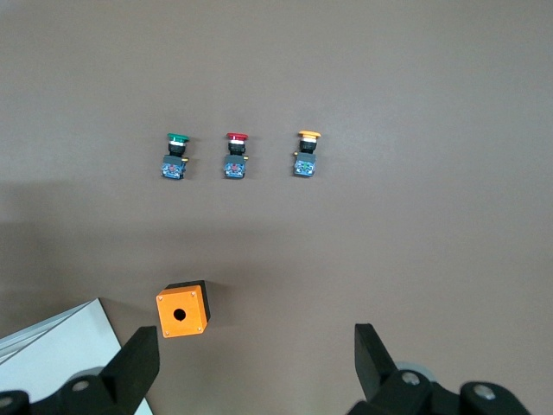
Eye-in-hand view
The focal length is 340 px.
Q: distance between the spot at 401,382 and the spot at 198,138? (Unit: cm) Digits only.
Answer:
57.0
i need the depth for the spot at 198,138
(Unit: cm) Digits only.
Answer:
61.1
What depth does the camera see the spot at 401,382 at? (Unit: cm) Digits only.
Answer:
10.2
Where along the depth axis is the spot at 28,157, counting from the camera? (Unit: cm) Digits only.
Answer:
61.9
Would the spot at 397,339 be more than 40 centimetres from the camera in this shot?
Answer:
Yep
